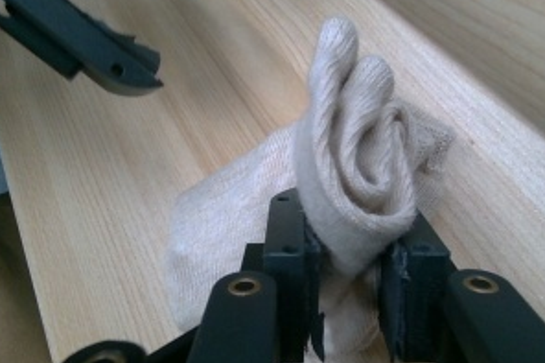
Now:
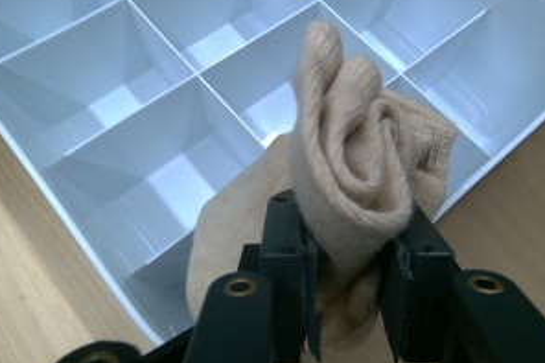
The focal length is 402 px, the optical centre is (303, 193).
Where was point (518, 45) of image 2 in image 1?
out of view
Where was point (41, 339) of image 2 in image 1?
[524, 207]
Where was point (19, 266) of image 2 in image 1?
[452, 98]
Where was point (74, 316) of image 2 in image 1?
out of view
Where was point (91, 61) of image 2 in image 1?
out of view
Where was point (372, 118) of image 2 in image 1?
moved
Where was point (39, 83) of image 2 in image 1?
out of view
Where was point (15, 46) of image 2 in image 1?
out of view
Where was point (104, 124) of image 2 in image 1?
out of view
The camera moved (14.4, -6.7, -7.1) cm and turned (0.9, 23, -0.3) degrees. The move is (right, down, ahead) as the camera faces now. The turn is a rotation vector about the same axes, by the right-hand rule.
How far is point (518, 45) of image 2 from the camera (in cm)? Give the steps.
In image 1: out of view, so can't triangulate
Depth by eye ≈ 22.2 cm
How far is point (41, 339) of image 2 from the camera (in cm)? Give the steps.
In image 1: (524, 207)
Lens distortion: small
With the camera's turn undone = (524, 207) rotated by (-0.9, -23, 0.3) degrees = (344, 212)
Disparity in x = 344 − 41 = 303 px
Pixels from centre = 344 − 303 = 41 px
Depth = (focal length × move right − pixels from centre × move ahead) ÷ disparity = (402 × 14.4 − 41 × (-7.1)) ÷ 303 = (5788.8 − (-291.1)) ÷ 303 = 6079.9 ÷ 303 = 20.1 cm
